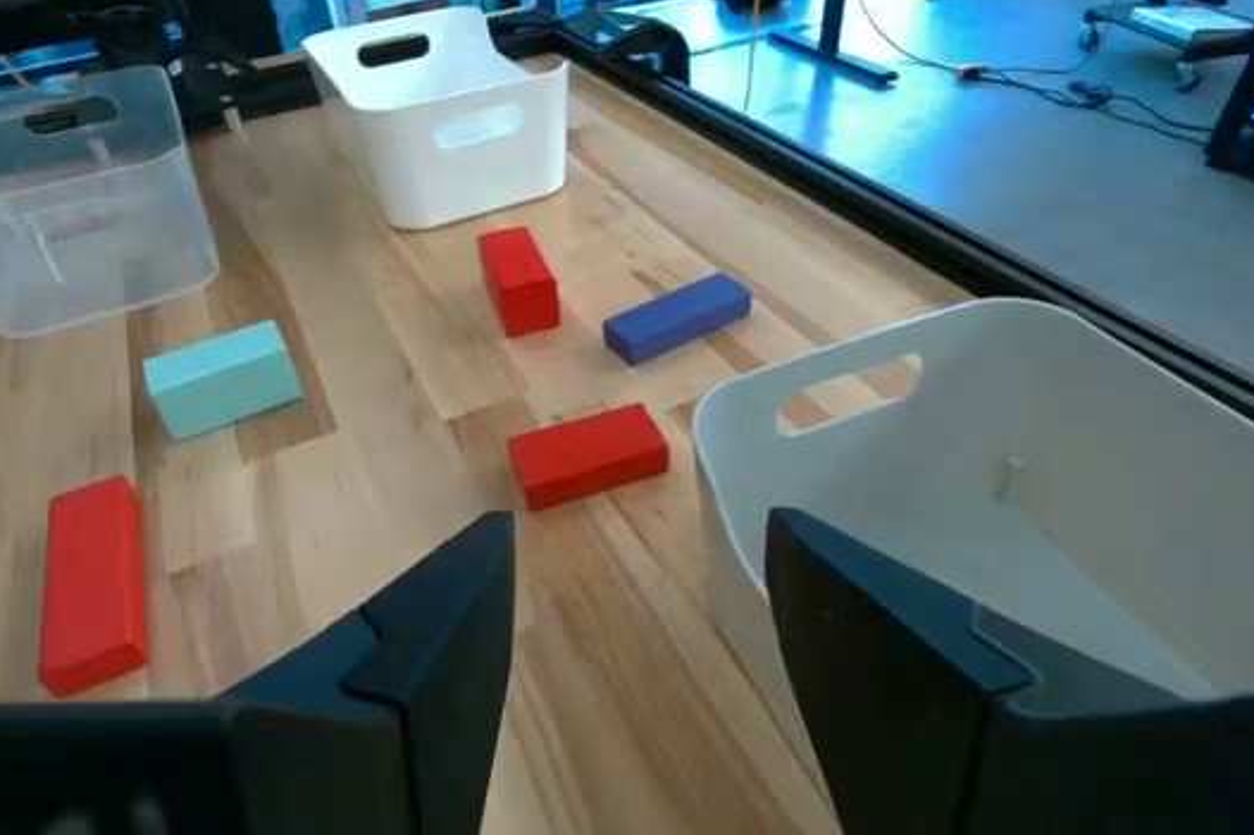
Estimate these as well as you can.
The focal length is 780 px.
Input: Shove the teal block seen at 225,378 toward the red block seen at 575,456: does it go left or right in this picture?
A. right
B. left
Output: A
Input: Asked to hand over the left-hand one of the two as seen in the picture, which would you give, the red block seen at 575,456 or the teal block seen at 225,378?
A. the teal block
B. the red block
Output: A
